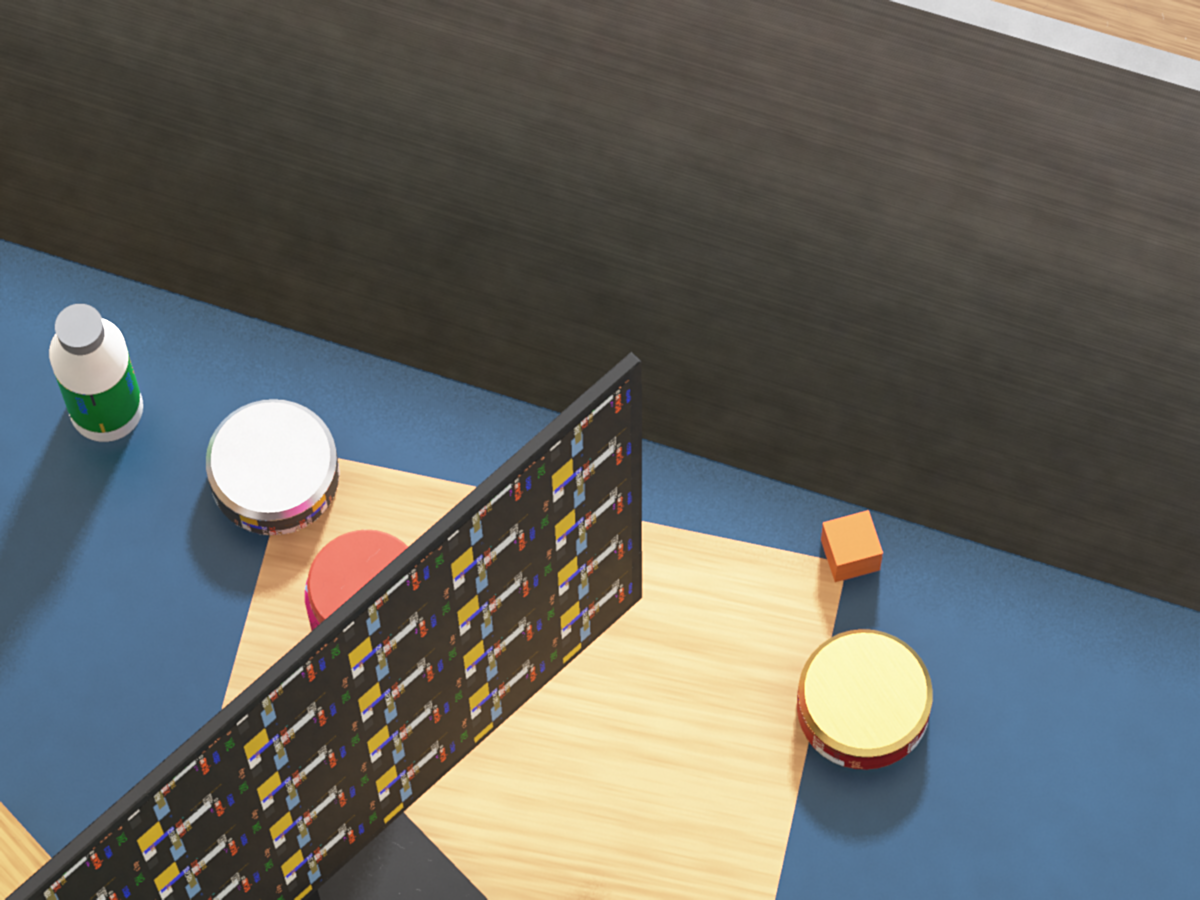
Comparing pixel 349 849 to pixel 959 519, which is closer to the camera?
pixel 349 849

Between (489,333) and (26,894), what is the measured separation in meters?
1.242

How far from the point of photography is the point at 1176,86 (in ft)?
7.768

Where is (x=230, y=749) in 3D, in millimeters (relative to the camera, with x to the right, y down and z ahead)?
(-191, 155, 1971)

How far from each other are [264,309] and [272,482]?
758 mm

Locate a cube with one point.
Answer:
[851, 546]

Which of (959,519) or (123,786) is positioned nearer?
(123,786)

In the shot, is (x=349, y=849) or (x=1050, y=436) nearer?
(x=349, y=849)

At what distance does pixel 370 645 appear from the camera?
201.9 centimetres

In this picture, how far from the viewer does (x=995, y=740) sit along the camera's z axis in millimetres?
2430

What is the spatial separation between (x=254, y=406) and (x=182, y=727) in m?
0.215

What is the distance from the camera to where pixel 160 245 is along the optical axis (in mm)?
3156

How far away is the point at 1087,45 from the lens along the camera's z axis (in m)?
2.376

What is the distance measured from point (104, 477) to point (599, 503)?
1.610ft

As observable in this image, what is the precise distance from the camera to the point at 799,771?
7.948 feet

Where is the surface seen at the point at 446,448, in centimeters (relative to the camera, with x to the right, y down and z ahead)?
(-10.1, -0.1, 251.1)

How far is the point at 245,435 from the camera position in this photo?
2.478 m

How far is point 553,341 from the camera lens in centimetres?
306.2
